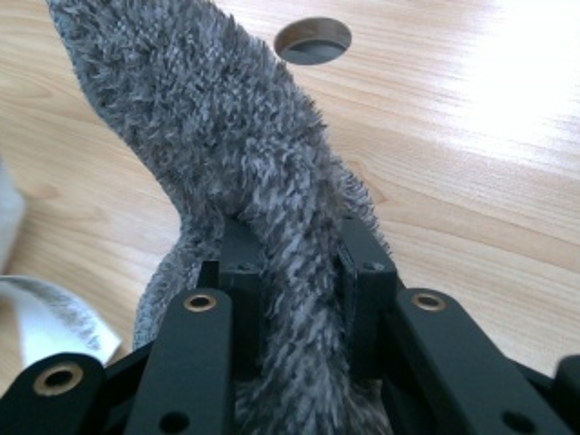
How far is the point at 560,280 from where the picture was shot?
0.530 ft

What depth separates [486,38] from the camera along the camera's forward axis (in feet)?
0.79

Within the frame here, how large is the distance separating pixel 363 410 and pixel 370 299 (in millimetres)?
23

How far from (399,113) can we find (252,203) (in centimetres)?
15.1

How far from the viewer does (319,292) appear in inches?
3.23

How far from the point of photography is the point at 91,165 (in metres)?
0.22

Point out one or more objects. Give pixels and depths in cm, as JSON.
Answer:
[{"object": "grey fuzzy cloth", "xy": [220, 116], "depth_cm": 9.8}, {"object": "white sewn-in tag", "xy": [51, 318], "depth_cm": 16.9}]

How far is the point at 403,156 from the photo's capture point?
0.20m

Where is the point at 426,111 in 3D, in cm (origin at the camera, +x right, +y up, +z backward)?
(7.2, 5.6, -21.4)

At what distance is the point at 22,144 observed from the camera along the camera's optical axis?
0.23 metres

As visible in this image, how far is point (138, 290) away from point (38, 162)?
0.381ft

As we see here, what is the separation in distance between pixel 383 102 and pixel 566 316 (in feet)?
0.43

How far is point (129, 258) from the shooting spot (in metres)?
0.18

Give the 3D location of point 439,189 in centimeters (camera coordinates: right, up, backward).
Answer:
(6.9, 1.3, -18.8)

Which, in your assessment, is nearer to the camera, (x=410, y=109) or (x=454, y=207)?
(x=454, y=207)

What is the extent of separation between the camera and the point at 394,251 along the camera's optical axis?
174 millimetres

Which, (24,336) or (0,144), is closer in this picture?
(24,336)

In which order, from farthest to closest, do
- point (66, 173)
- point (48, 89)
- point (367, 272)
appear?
point (48, 89), point (66, 173), point (367, 272)
